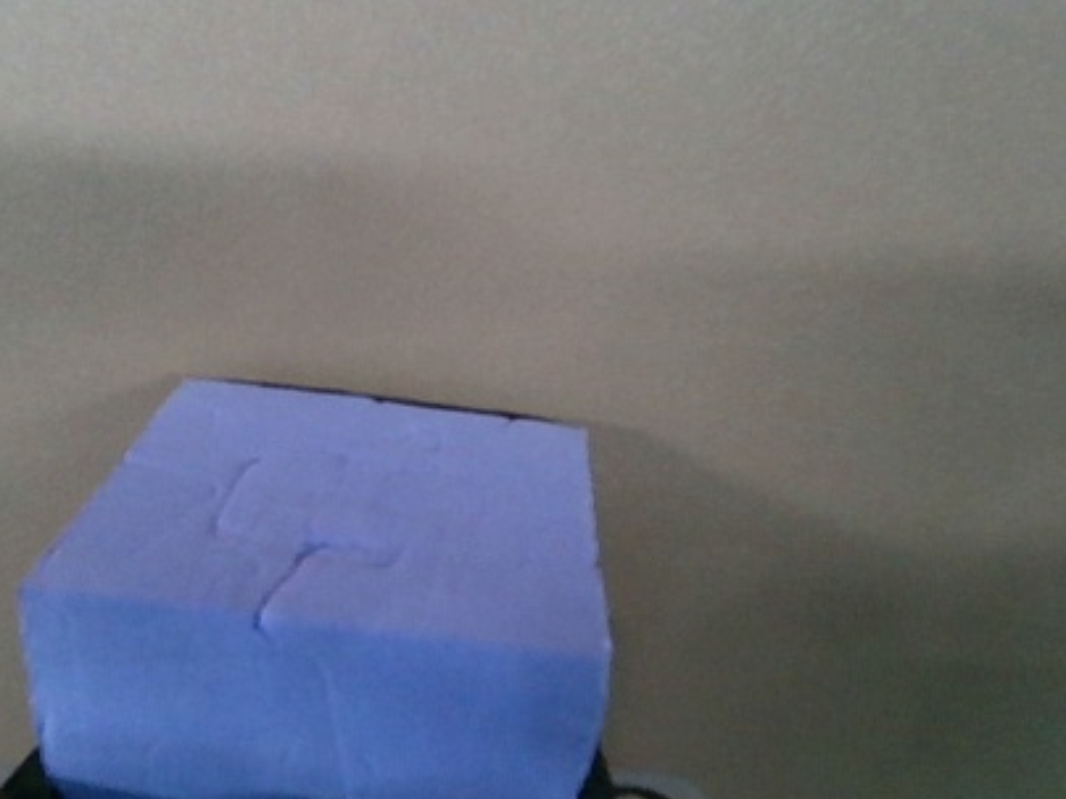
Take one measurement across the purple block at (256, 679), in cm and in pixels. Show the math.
True size ≈ 6.1 cm
Endpoints: (30, 679), (605, 679)
Size in the image = 605 − 30 = 575 px
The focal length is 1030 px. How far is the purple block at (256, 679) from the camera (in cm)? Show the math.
Depth = focal length × true size / size in the image = 1030 × 6.1 / 575 = 10.9 cm
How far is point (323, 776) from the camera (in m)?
0.110
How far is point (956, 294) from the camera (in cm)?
15.2
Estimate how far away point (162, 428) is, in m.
0.144
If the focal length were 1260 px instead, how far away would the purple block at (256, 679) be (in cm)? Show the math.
Depth = focal length × true size / size in the image = 1260 × 6.1 / 575 = 13.4 cm
